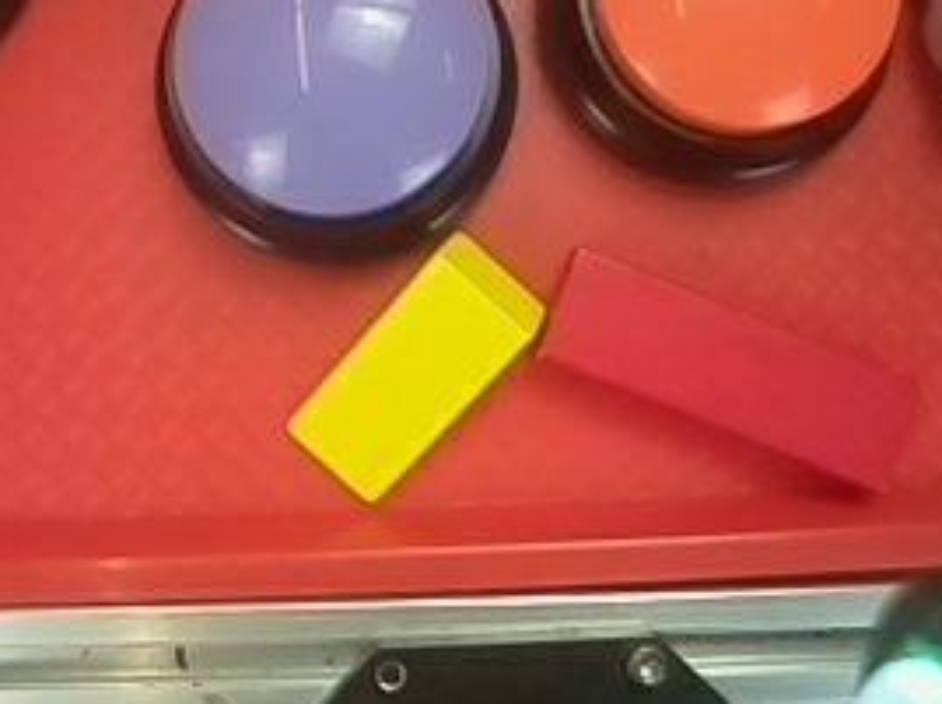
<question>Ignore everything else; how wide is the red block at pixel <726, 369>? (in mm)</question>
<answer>27 mm or so.</answer>
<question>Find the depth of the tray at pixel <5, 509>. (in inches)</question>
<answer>Looks like 11.1 in.</answer>
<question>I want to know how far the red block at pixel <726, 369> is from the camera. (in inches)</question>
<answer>It's about 10.8 in away.</answer>
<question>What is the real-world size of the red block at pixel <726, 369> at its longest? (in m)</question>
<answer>Looks like 0.091 m.</answer>
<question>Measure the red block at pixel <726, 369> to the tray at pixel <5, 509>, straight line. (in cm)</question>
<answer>Best guess: 17.9 cm.</answer>
